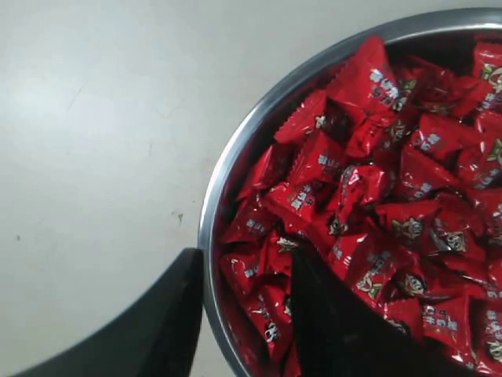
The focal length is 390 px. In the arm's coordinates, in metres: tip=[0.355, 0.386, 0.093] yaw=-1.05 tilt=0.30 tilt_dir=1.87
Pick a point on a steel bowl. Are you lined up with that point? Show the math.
Steel bowl: at (441, 35)
Where the gripper would land: (291, 192)
Offset right in the picture ≈ 0.056 m
Offset up in the picture ≈ 0.075 m
Picture right, in the arm's axes = (cos(yaw), sin(yaw)) = (cos(-1.05), sin(-1.05)) = (0.498, -0.867)
Picture up, in the arm's axes = (-sin(yaw), cos(yaw)) = (0.867, 0.498)
Move = offset right × picture right + offset up × picture up = 0.056 × (0.498, -0.867) + 0.075 × (0.867, 0.498) = (0.093, -0.011) m
Target = tip + move = (0.355, 0.386) + (0.093, -0.011) = (0.448, 0.375) m
Length of the move = √(0.093² + (-0.011)²) = 0.094 m
Lined up (within 0.02 m)? 0.094 ≥ 0.02, so no
